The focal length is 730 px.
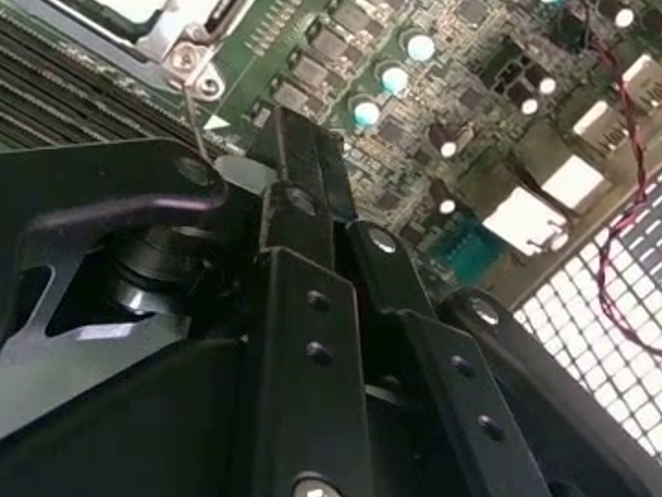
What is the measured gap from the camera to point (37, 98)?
0.731 ft

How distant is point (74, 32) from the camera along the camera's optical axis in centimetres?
21.4

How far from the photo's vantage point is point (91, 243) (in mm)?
93

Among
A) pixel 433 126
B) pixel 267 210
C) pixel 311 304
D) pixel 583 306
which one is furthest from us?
pixel 433 126

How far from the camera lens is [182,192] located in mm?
104

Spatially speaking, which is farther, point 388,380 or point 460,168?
point 460,168

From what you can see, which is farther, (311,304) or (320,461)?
(311,304)

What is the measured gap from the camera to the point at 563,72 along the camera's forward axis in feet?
0.795

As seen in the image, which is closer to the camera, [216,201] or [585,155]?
[216,201]

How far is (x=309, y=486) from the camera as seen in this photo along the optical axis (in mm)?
67

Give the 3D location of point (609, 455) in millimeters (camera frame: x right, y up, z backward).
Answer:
(36, -27, -101)

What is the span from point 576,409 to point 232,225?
0.183ft

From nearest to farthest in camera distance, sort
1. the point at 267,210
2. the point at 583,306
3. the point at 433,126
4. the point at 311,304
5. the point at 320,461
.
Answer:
the point at 320,461, the point at 311,304, the point at 267,210, the point at 583,306, the point at 433,126

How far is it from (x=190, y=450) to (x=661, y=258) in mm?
174

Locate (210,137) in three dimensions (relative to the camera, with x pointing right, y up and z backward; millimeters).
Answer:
(-41, 37, -240)

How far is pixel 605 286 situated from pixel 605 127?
5.3 cm

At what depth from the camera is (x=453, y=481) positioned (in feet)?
0.264

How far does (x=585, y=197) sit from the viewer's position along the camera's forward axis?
9.33 inches

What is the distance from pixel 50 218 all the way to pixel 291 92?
5.97 inches

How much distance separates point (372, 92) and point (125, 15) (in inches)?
3.25

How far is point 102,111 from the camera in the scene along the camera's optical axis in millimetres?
228

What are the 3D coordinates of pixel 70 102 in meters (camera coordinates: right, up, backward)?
(-0.084, 0.047, -0.225)

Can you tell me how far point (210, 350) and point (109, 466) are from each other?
2.3 cm
